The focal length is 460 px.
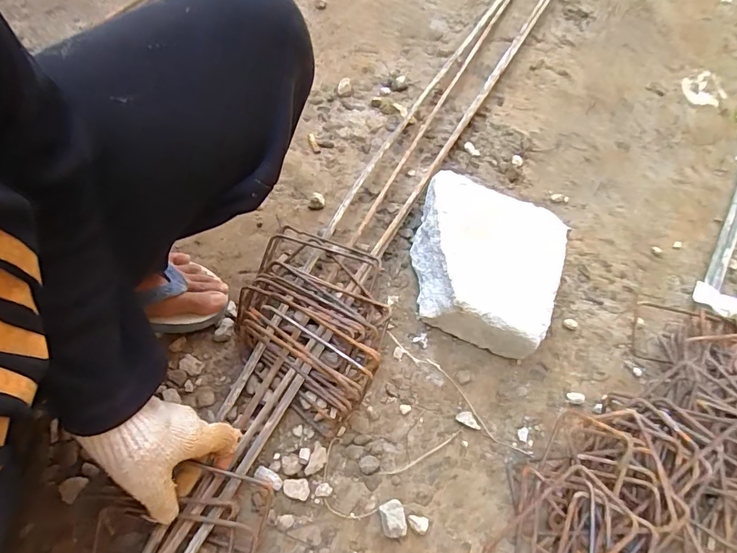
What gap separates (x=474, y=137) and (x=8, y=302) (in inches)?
28.42

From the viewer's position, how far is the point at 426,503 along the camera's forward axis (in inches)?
19.42

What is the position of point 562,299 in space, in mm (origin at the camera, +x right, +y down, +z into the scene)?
(271, 32, 652)

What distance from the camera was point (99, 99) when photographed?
31.8 cm

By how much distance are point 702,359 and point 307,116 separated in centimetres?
65.5

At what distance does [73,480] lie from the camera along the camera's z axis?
17.42 inches

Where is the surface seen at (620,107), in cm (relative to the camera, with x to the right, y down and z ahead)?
(48.5, -32.6, 90.1)

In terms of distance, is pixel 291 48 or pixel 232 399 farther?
pixel 232 399

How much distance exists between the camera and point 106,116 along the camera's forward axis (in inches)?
12.52

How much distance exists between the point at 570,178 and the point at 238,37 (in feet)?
2.08

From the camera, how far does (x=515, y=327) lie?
0.52 meters

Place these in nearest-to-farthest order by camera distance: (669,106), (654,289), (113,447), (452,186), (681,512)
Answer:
(113,447)
(681,512)
(452,186)
(654,289)
(669,106)

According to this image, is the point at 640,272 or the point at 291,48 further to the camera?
the point at 640,272

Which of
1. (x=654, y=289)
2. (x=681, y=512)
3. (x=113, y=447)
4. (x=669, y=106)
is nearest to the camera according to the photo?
(x=113, y=447)

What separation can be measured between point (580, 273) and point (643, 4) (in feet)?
2.52

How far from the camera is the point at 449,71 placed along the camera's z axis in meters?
0.87

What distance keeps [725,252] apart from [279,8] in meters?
0.72

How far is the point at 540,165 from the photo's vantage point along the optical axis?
0.79 m

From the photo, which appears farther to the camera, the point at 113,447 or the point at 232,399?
the point at 232,399

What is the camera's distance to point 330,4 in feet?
3.16

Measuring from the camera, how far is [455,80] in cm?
86.4

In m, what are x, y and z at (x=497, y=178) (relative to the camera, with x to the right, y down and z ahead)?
(0.210, -0.161, 0.759)

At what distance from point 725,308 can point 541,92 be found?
0.49 m
